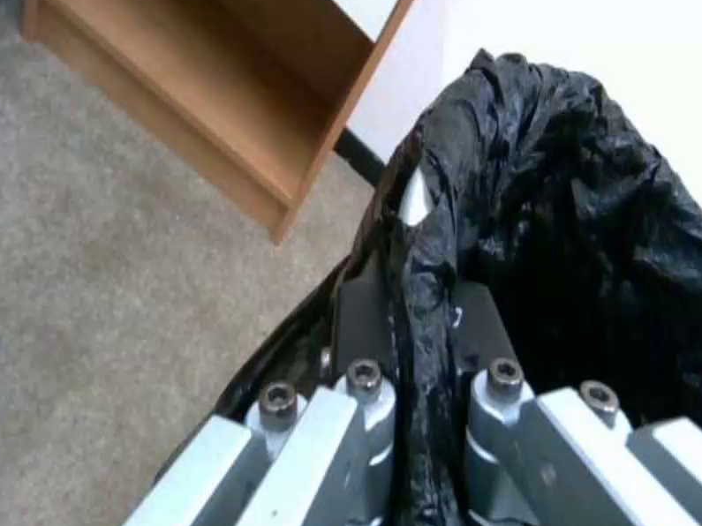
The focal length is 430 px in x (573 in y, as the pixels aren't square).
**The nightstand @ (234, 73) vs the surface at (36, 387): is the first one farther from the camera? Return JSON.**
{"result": true}

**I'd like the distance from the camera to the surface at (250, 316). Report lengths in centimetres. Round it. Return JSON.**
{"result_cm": 57}

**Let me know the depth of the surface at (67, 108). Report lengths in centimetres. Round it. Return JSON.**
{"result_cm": 57}

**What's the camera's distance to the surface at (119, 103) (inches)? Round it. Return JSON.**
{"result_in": 24}

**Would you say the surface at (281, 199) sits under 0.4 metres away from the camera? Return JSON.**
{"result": false}

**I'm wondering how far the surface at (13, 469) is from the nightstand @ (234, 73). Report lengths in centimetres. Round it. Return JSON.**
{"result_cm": 52}

